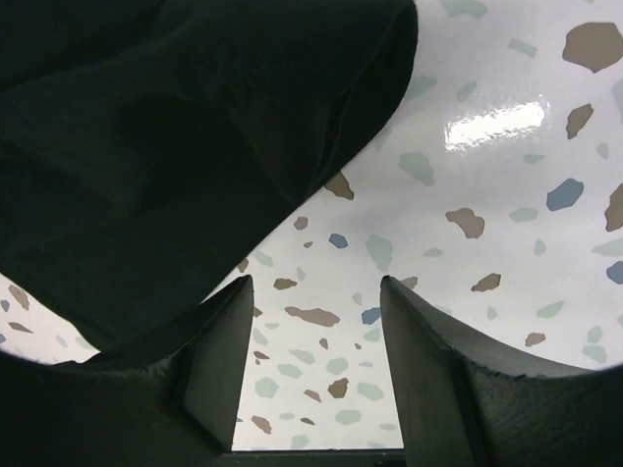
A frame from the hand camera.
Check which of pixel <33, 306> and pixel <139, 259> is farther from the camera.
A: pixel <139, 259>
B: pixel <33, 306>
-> B
